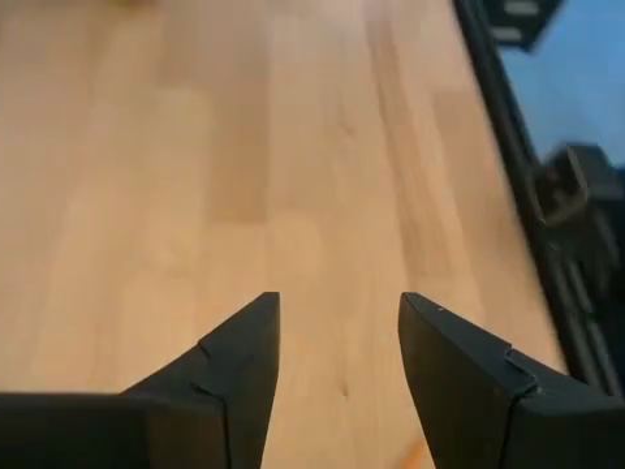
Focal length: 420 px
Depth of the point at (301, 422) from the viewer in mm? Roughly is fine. 243 mm
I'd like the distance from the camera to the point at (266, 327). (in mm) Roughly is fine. 83 mm
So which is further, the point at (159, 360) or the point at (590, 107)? The point at (590, 107)
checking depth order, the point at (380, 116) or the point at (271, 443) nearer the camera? The point at (271, 443)
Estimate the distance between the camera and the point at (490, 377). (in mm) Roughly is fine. 65 mm
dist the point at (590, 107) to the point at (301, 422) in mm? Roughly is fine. 1874 mm
